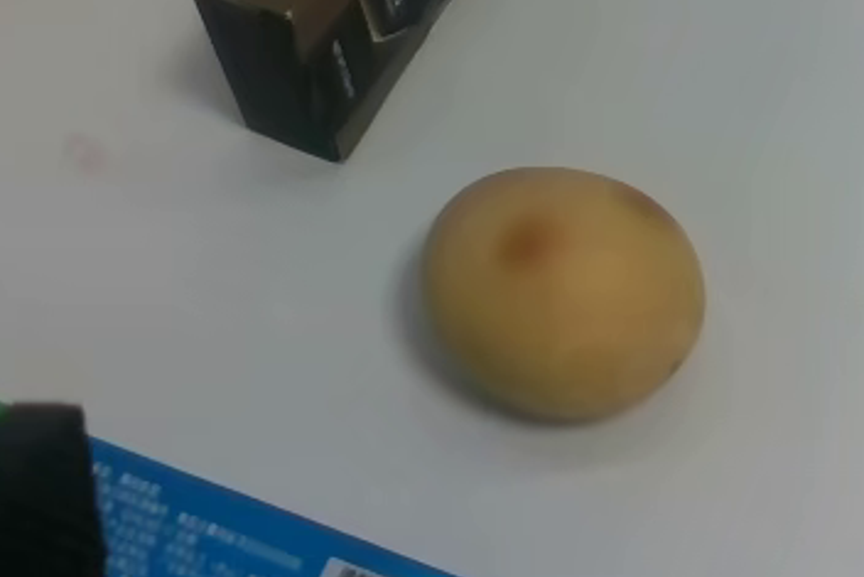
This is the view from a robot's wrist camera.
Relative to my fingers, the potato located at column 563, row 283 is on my left.
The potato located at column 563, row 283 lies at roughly 14 inches from the camera.
